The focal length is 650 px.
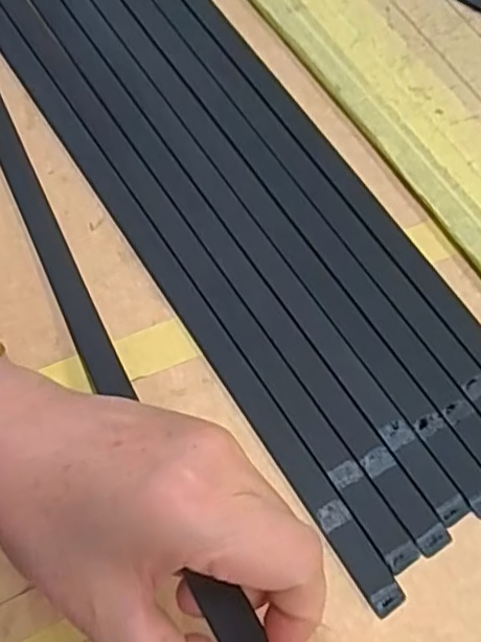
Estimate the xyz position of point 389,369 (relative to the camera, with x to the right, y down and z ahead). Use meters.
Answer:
(0.076, 0.024, 0.327)

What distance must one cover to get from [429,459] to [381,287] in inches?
3.62

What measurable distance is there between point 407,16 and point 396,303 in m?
0.191

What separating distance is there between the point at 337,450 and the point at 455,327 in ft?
0.295

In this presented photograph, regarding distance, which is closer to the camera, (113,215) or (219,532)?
(219,532)

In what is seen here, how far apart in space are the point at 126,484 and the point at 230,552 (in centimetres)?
3.7

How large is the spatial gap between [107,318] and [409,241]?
0.167m

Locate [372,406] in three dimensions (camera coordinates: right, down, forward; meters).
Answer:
(0.065, 0.042, 0.320)

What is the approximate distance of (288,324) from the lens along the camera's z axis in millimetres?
336

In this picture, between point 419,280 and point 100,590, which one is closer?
point 100,590

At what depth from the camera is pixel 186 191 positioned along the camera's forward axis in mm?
364

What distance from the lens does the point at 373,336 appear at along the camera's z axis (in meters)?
0.334

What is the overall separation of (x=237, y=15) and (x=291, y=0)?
3.5cm

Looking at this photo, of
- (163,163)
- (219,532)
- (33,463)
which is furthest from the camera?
(163,163)

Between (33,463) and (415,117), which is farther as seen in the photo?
(415,117)

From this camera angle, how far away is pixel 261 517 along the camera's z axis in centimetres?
20.1

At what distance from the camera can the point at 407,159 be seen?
1.195 ft

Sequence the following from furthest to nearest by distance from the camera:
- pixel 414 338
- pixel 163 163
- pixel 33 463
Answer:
pixel 163 163 → pixel 414 338 → pixel 33 463

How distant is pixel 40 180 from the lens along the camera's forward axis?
367 millimetres

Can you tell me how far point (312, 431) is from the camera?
1.045 ft

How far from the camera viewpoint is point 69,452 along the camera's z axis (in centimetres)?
21.7

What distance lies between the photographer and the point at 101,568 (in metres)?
0.207

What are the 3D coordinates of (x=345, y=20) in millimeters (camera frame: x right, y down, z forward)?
(65, -186, 397)
